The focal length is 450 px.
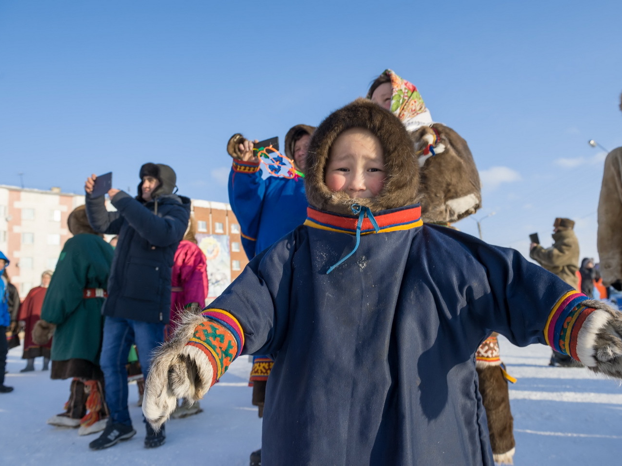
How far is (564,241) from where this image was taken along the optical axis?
6.10 metres

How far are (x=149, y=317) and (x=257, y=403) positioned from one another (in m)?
1.22

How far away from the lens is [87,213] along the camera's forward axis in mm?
3621

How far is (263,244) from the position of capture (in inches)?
98.1

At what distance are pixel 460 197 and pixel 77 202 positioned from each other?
42.2m

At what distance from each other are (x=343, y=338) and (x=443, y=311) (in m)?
0.29

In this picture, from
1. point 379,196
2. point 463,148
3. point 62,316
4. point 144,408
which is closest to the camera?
point 144,408

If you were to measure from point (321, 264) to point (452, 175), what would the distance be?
1.30 metres

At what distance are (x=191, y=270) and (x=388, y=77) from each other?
2.76 meters

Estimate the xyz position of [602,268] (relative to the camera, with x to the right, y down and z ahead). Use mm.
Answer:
(2040, 250, 3072)

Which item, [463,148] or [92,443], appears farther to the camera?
[92,443]

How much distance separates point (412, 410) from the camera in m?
1.16

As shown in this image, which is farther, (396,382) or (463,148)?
(463,148)

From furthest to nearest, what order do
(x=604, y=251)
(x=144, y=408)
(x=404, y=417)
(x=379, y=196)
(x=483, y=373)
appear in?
(x=604, y=251) > (x=483, y=373) > (x=379, y=196) > (x=404, y=417) > (x=144, y=408)

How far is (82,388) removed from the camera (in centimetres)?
395

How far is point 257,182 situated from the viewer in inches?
97.9

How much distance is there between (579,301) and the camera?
1077mm

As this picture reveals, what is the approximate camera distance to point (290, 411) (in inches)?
47.8

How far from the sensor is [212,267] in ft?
109

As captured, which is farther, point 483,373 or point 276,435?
point 483,373

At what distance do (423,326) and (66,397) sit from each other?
519cm

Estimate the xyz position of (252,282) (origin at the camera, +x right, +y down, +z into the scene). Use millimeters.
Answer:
(-164, 140, 1256)

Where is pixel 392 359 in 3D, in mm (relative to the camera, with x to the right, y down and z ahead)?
(224, 347, 1222)
